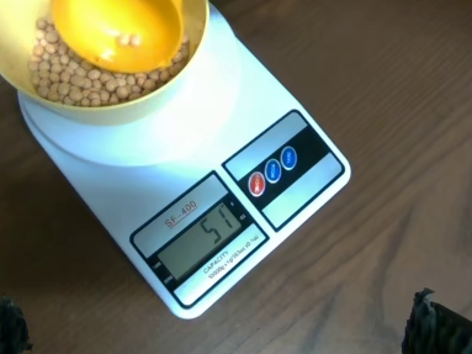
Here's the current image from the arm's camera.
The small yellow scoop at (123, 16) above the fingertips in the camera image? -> Yes.
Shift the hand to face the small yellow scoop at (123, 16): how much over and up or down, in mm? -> Left 53 mm, up 58 mm.
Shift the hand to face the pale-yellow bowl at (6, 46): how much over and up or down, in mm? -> Left 114 mm, up 44 mm.
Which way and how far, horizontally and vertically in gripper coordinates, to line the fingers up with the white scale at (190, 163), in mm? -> Left 18 mm, down 28 mm.
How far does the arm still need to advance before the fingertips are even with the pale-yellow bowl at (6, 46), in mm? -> 152 mm.
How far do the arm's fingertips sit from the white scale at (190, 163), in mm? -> 165 mm.
